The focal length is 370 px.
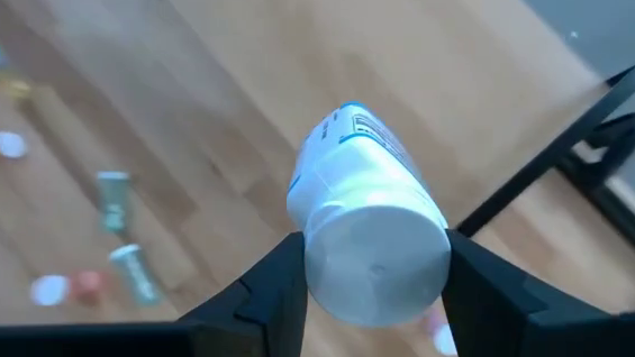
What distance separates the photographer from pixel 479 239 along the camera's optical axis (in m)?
0.38

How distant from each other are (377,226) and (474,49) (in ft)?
0.72

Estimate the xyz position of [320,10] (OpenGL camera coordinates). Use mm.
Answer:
(3, 124, -269)

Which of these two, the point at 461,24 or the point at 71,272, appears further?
the point at 71,272

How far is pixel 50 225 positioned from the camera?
1.351 feet

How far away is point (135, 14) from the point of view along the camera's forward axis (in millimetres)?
441

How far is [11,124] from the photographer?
0.43 m

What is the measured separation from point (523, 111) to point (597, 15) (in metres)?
1.21

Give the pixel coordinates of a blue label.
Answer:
(377,135)

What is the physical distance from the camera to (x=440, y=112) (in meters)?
0.25

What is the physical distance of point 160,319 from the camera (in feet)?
1.29

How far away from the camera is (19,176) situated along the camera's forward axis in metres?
0.42

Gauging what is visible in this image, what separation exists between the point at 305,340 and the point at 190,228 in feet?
0.57

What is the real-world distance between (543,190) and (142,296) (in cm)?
44.5

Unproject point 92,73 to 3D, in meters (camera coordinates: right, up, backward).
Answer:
(-0.259, 0.121, -0.433)

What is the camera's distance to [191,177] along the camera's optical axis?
41.2 centimetres

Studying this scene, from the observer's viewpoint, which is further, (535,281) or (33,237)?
(33,237)

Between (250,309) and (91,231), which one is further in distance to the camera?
(91,231)
